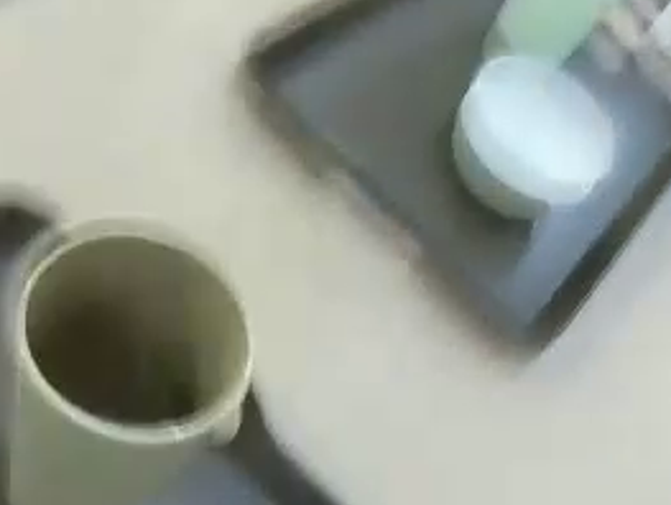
camera range to point x=88, y=304	37 cm
camera range to point x=21, y=172	54 cm
camera range to point x=294, y=21	67 cm
camera range to point x=19, y=368	30 cm
